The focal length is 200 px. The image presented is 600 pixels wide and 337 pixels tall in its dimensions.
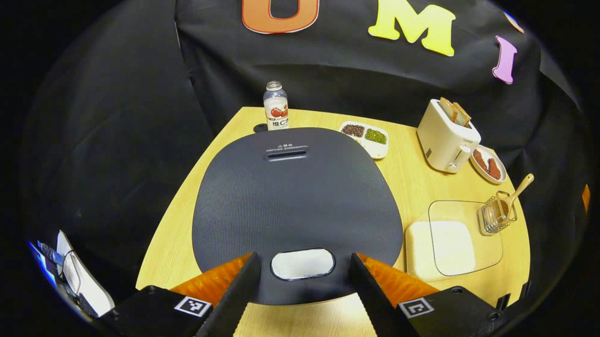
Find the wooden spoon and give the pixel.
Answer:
(516, 193)

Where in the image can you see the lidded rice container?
(452, 241)

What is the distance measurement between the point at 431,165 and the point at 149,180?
39.98 inches

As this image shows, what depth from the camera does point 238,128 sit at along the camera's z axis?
607 mm

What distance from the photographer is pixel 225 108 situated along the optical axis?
80.3cm

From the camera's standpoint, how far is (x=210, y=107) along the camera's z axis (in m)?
0.798

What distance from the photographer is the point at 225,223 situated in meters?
0.165

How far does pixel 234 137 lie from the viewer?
57.1 cm

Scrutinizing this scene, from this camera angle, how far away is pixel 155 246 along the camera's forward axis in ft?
1.033

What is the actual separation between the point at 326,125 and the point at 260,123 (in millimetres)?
212

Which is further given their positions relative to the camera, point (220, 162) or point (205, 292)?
point (220, 162)

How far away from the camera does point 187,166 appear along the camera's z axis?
2.700 ft

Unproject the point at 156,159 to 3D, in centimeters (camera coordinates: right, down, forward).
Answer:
(-60.3, -5.4, 64.6)

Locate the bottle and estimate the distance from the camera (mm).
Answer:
[276,106], 444 mm

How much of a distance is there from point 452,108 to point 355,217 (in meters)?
0.464

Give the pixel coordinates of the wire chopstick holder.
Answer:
(496,214)

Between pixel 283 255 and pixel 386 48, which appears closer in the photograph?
pixel 283 255

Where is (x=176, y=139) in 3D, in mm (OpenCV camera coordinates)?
(-544, -153, 721)

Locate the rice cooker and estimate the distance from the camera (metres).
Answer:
(295, 208), 0.174 metres

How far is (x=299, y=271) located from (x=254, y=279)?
38 millimetres

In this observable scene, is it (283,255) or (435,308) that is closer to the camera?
(435,308)

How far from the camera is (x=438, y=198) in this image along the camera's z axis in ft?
1.245
